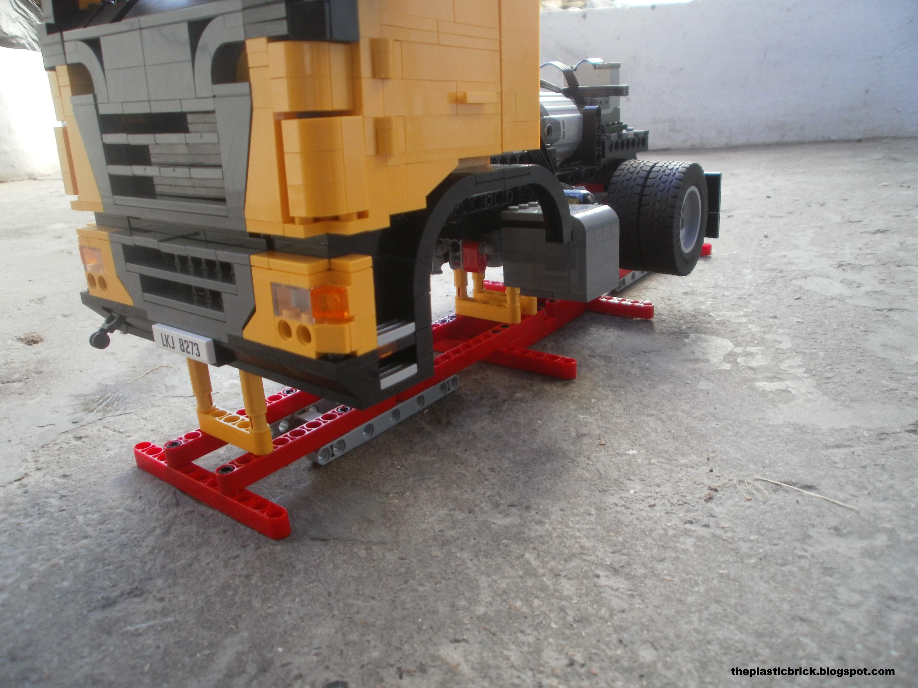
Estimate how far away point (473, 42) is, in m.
0.208
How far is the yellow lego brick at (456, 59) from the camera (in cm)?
20.5
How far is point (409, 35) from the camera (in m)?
0.186
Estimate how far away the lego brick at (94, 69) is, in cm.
23.0
